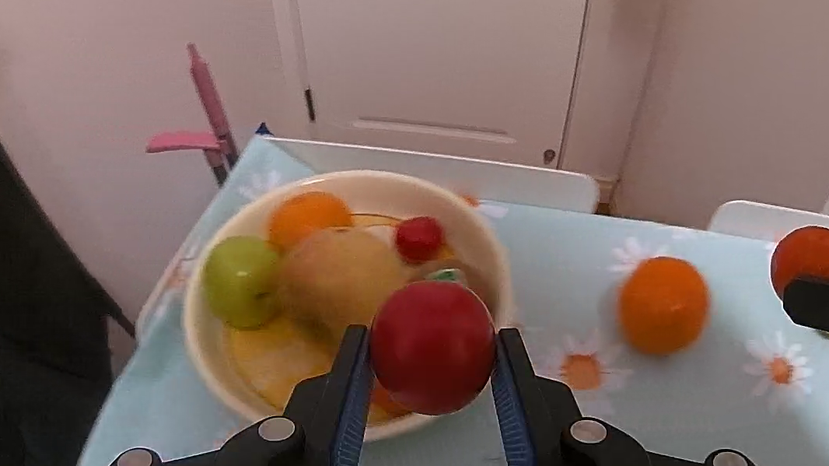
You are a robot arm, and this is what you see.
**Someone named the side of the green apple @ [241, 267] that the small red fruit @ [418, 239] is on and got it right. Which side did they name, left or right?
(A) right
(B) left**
A

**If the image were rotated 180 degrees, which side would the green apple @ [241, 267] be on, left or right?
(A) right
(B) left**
A

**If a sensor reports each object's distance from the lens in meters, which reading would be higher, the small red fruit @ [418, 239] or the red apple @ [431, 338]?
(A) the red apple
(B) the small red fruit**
B

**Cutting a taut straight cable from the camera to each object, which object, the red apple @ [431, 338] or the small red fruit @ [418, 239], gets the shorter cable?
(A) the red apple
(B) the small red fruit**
A

